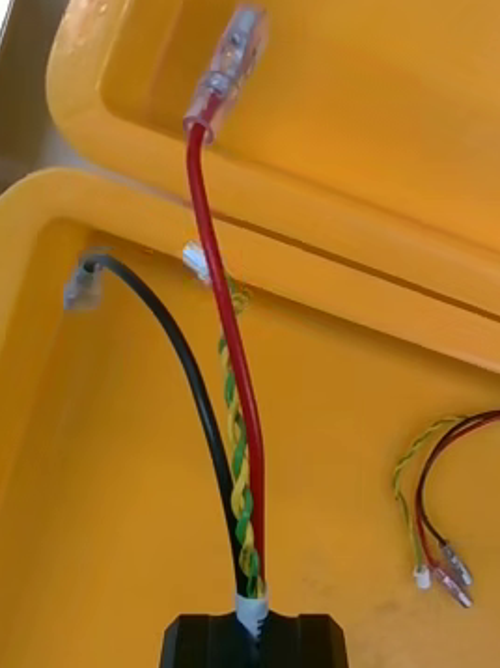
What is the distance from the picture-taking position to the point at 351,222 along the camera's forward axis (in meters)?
0.216

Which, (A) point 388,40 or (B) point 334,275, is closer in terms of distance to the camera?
(B) point 334,275

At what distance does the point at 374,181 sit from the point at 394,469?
4.53 inches

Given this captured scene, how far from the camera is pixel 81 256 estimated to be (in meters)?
0.260

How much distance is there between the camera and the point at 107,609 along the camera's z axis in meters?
0.310

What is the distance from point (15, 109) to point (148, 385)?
0.116 meters

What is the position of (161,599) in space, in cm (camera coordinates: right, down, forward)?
(-3.6, 10.8, 31.0)

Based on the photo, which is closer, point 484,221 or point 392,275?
point 392,275

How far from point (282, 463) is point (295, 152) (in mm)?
123

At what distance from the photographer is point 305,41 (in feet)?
0.869

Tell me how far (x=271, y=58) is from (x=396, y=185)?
0.067m

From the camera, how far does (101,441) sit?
29.5 cm

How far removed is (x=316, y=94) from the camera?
26.9cm

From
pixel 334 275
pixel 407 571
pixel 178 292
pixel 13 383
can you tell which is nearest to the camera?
pixel 334 275

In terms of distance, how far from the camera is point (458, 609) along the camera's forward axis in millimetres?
314

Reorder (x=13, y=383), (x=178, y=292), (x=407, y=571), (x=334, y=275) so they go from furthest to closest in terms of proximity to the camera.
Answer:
(x=407, y=571)
(x=178, y=292)
(x=13, y=383)
(x=334, y=275)

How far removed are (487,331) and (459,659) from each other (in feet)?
0.554

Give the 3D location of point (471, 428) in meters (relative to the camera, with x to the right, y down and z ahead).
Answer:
(0.088, 0.037, 0.295)

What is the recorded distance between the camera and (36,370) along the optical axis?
0.285 metres

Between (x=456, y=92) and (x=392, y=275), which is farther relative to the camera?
(x=456, y=92)

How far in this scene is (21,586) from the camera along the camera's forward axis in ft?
1.010

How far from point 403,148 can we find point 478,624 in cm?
20.0

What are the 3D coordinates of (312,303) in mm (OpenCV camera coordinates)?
(19, -10, 221)
